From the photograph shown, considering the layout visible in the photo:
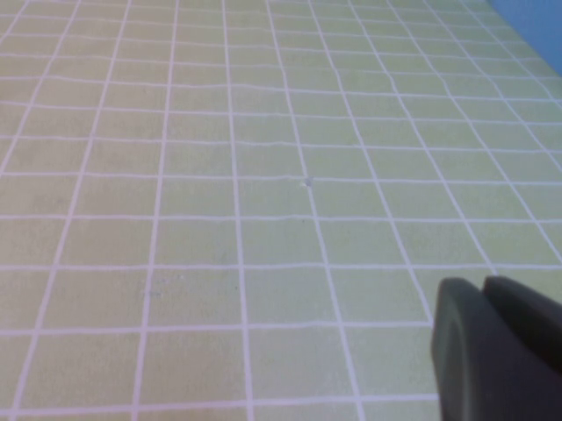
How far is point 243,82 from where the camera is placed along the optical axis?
463mm

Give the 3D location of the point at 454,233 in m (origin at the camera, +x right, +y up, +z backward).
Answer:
(0.117, -0.008, -0.356)

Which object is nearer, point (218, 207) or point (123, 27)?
point (218, 207)

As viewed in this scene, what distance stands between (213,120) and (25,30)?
0.203 m

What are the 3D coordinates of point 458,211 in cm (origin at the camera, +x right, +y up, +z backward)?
(12.6, 0.7, -37.5)

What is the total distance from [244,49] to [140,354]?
34.2cm

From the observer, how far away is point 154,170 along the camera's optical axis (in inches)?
14.10

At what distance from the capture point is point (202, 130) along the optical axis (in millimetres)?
401

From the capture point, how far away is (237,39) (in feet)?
1.712

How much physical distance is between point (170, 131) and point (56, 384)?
0.683 ft

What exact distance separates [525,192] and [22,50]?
41.8 cm

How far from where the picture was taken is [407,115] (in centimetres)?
46.5

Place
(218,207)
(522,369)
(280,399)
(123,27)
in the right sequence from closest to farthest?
(522,369) < (280,399) < (218,207) < (123,27)

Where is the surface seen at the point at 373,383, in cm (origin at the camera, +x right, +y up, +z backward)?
(4.6, -8.0, -26.3)

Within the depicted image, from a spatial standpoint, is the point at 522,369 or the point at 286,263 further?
the point at 286,263

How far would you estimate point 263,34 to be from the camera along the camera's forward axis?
0.541 meters

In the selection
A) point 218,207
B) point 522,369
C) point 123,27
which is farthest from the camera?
point 123,27

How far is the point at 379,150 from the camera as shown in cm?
41.7

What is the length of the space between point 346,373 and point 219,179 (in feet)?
0.525

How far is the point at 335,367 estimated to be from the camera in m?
0.267

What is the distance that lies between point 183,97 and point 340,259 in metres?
0.199

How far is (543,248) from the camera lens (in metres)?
0.358

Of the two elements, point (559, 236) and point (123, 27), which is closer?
point (559, 236)
